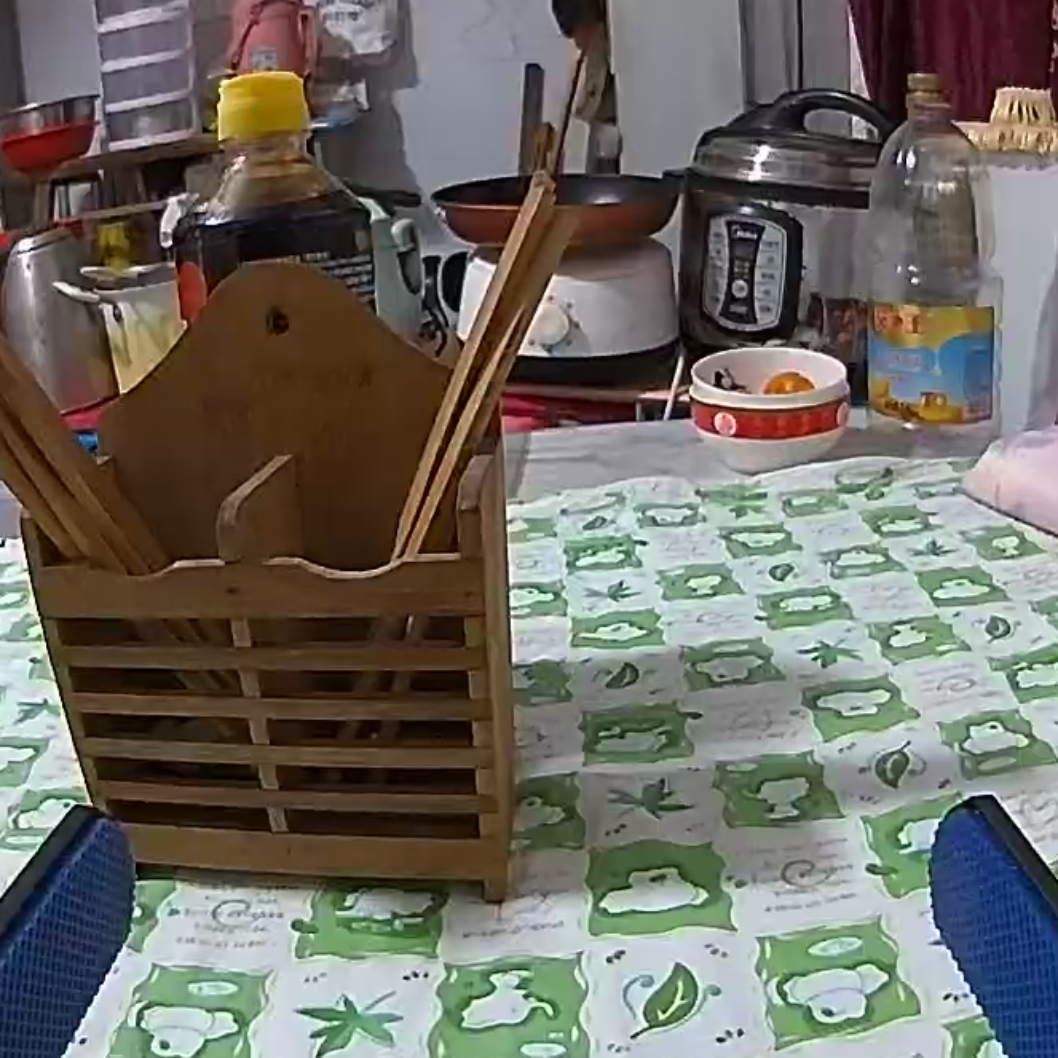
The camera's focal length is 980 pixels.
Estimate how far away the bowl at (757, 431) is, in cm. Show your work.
True size: about 11.2 cm
Edges: (691, 409), (846, 409)
Size in the image = 846 - 691 = 155 px
Depth = focal length * true size / size in the image = 980 * 11.2 / 155 = 70.8 cm
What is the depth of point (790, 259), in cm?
87.7
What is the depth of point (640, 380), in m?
0.953
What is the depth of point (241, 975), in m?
0.269
